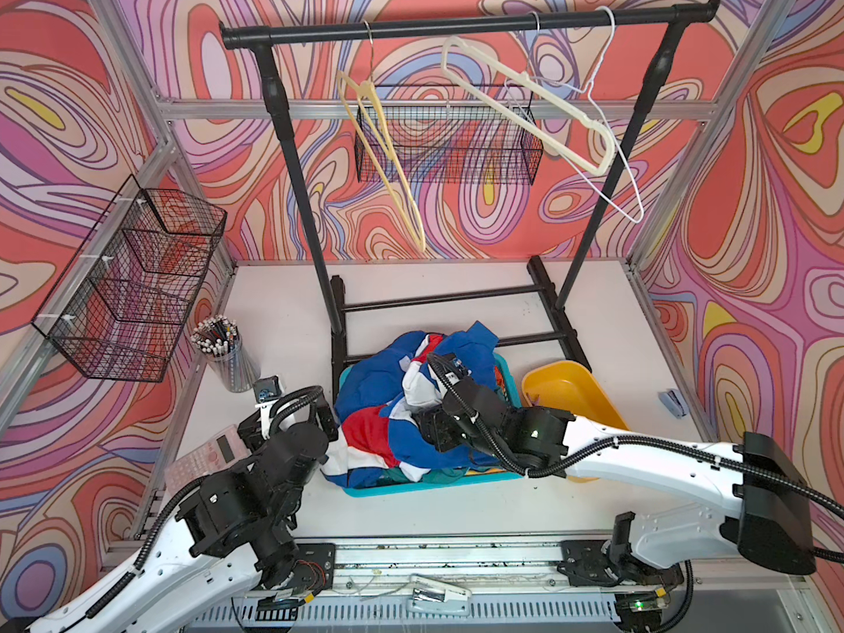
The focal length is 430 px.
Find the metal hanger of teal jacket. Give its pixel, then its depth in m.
(540, 136), 0.646 m
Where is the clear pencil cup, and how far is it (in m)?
(218, 339), 0.835 m
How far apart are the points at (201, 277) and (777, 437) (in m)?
1.134
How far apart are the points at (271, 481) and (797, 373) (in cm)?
86.8
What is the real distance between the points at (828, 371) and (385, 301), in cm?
86.0
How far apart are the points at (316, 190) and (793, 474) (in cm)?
103.1
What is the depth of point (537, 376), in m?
0.922
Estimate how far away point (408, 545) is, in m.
0.787
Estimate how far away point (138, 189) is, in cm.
81.6
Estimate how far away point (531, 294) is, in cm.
114.0
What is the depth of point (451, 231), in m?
1.196
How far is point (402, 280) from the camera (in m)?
1.225
